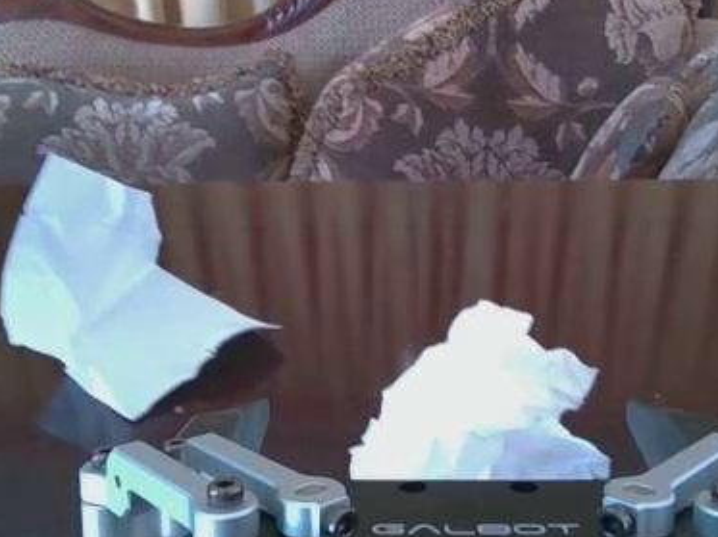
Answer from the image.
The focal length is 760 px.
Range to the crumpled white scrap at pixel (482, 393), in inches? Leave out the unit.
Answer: 9.1
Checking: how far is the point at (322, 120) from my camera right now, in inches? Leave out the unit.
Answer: 54.6
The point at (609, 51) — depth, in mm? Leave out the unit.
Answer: 1281
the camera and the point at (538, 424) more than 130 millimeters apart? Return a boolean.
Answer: True
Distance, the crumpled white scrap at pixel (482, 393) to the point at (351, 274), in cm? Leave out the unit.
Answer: 15.3
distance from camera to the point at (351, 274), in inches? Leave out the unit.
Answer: 14.7
